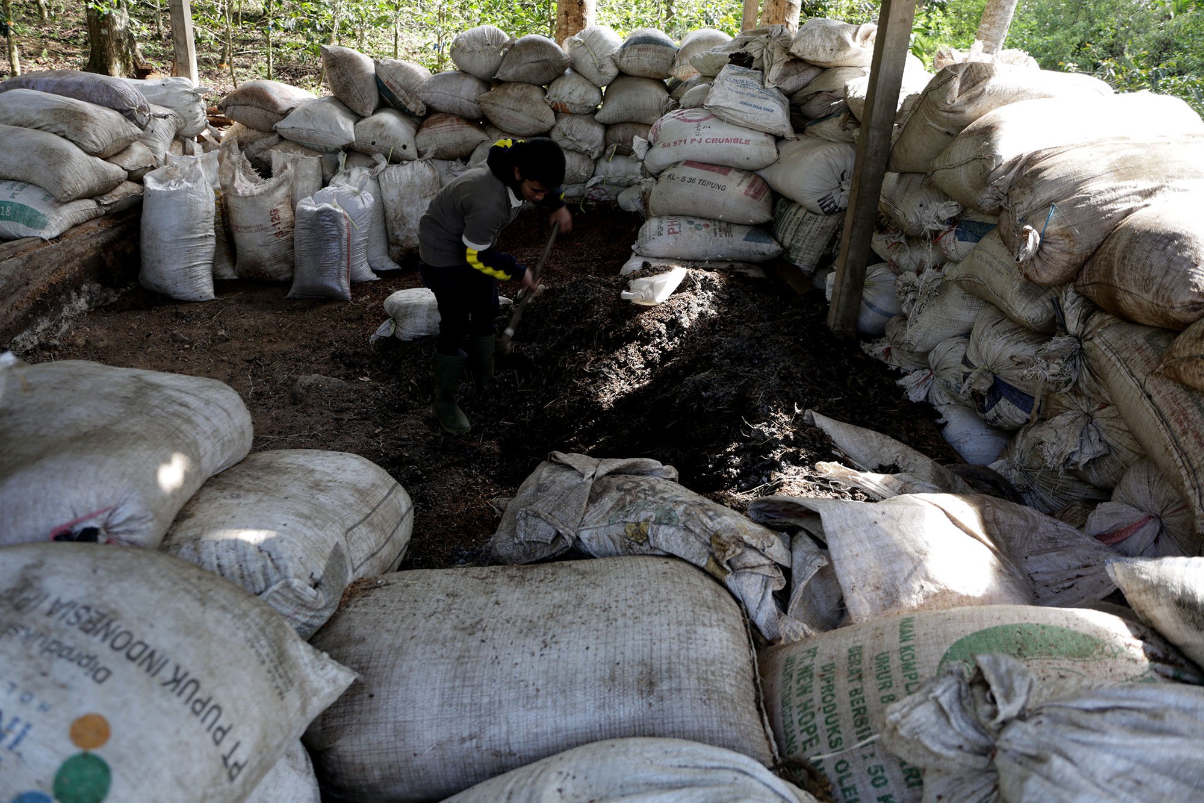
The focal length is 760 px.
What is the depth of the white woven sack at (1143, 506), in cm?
221.9
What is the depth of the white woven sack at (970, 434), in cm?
320.9
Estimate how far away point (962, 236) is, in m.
3.320
